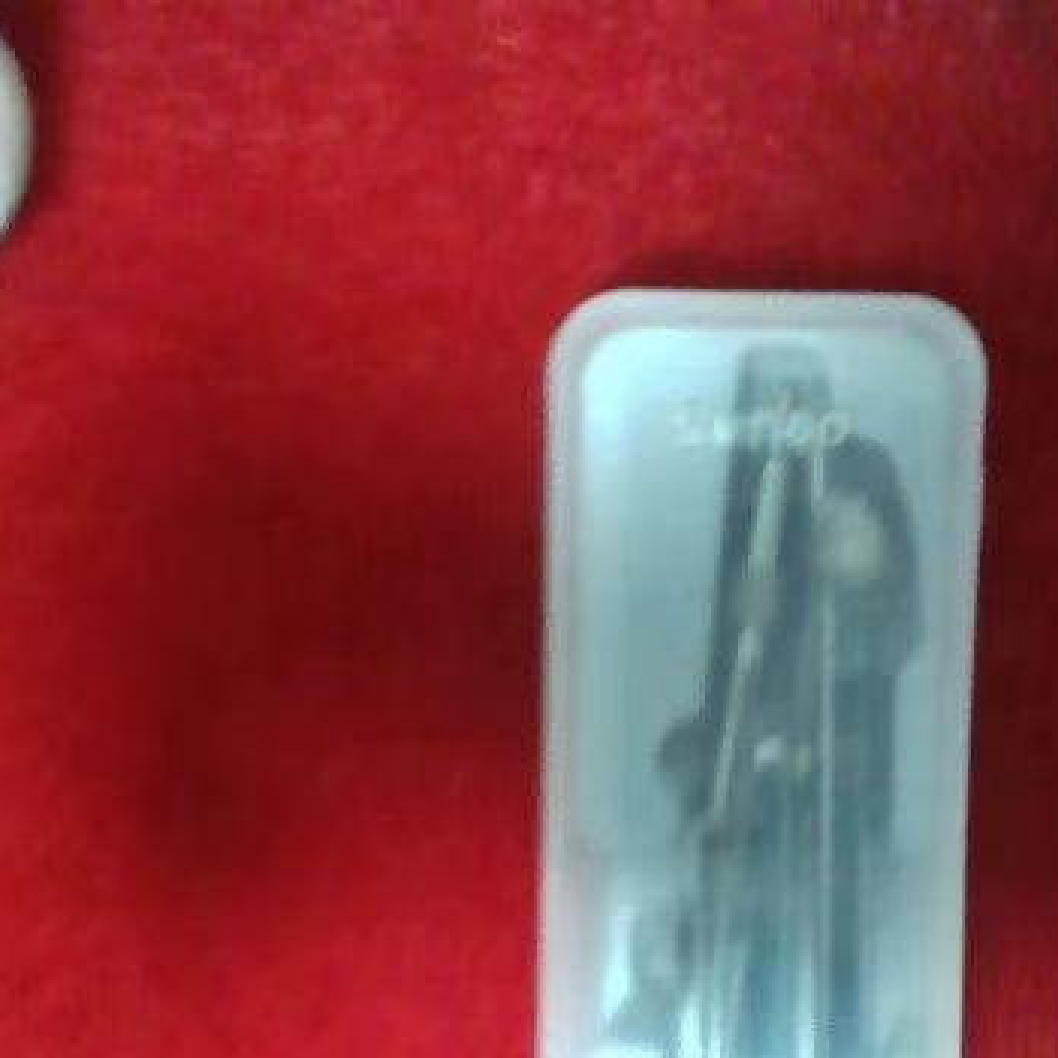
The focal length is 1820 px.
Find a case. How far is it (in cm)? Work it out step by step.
Pixel: (767, 480)
Opposite edges: (544, 868), (960, 875)
Size in pixels = sqrt((960 - 544)^2 + (875 - 868)^2) = 416 px
Actual size ≈ 3.5 cm
Distance from the camera = focal length * actual size / size in pixels = 1820 * 3.5 / 416 = 15.3 cm
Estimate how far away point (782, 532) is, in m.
0.152
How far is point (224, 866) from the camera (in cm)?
16.0
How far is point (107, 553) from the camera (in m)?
0.161
